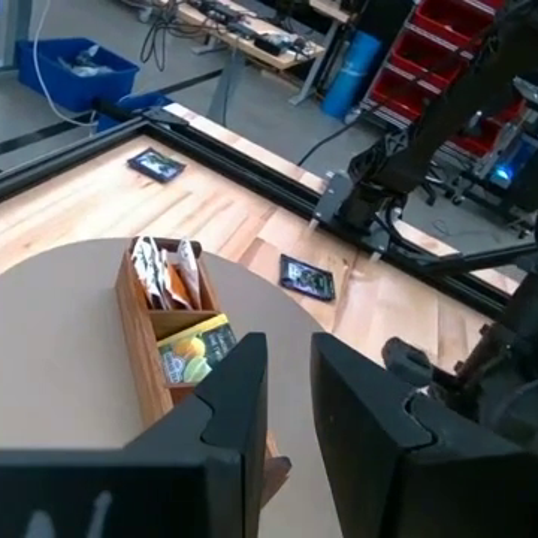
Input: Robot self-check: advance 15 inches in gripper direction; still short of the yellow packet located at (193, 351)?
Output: No.
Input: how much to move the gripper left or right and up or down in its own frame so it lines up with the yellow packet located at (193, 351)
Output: The gripper should go 2.2 inches left and 5.8 inches down.
